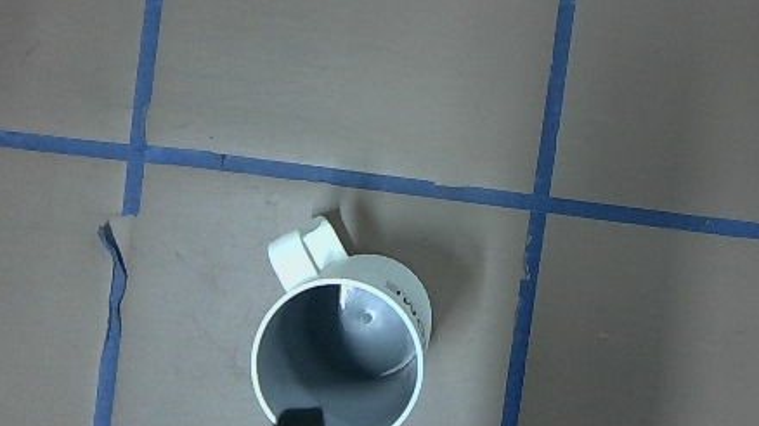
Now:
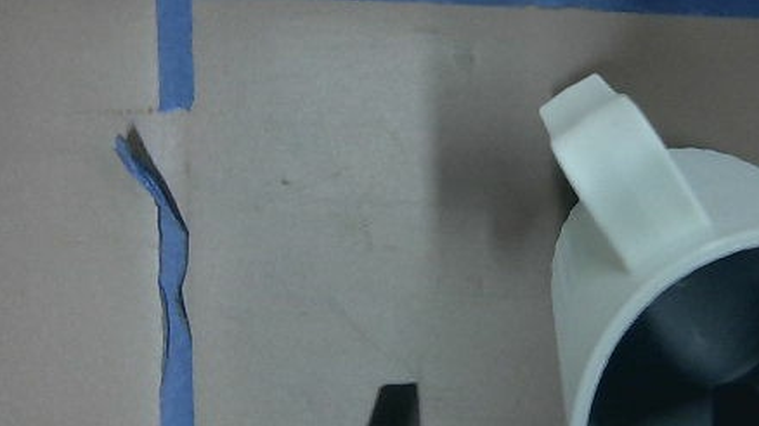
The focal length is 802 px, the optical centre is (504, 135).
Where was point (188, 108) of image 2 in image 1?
[135, 215]
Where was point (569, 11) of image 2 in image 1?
[322, 184]
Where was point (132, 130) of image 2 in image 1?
[107, 224]
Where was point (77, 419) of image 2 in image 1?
[55, 369]
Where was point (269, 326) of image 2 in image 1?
[161, 327]
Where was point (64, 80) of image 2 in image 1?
[78, 196]
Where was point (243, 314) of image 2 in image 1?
[148, 320]
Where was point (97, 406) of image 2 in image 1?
[67, 362]
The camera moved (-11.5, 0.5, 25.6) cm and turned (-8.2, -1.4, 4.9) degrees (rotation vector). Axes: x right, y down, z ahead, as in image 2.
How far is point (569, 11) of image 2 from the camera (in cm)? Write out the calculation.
Same point in image 1: (322, 184)
Lens distortion: small
Corrected for the turn = (322, 184) rotated by (8.2, 1.4, -4.9) degrees = (342, 84)
Disparity in x = 342 - 569 = -227 px
Pixels from centre = 342 - 504 = -162 px
Depth = (focal length × move right - pixels from centre × move ahead) / disparity = (802 × (-11.5) - (-162) × 25.6) / (-227) = (-9223 - (-4147.2)) / (-227) = -5075.8 / (-227) = 22.4 cm
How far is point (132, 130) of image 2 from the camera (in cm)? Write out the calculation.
Same point in image 1: (107, 224)
Lens distortion: small
Corrected for the turn = (107, 224) rotated by (8.2, 1.4, -4.9) degrees = (138, 141)
Disparity in y = 141 - 130 = 11 px
Pixels from centre = 141 - 135 = 6 px
Depth = (focal length × move down - pixels from centre × move ahead) / disparity = (802 × 0.5 - 6 × 25.6) / 11 = (401 - 153.6) / 11 = 247.4 / 11 = 22.5 cm
